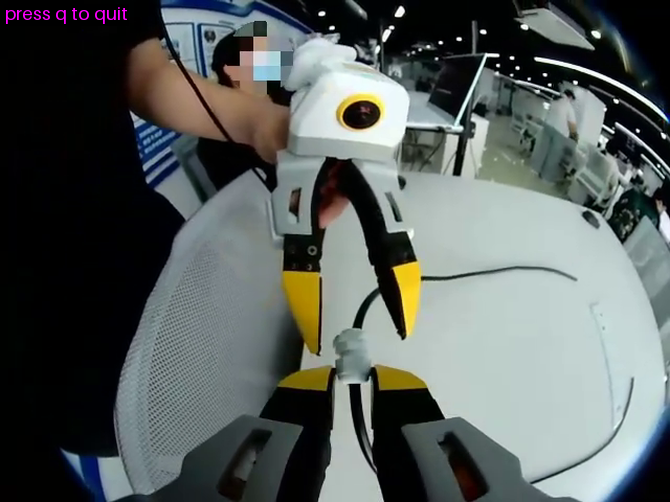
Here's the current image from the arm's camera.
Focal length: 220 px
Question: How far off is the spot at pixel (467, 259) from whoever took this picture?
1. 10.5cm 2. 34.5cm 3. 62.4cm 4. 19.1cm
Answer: 2

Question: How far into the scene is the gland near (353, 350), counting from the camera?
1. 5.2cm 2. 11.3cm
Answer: 2

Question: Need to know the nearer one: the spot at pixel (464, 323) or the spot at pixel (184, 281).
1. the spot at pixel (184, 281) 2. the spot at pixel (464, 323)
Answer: 1

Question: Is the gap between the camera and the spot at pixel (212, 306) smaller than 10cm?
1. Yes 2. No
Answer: 2

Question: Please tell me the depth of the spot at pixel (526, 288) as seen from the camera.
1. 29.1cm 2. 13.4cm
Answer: 1

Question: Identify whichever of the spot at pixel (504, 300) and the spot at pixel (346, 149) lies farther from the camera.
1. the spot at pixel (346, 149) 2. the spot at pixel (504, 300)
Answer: 2

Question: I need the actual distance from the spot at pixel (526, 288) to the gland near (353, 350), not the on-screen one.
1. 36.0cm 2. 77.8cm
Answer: 1

